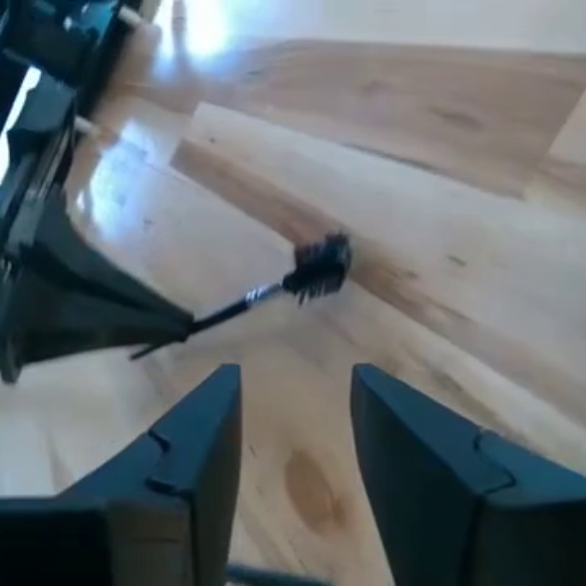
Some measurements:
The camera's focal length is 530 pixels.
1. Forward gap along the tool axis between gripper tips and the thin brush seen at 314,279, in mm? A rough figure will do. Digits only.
77
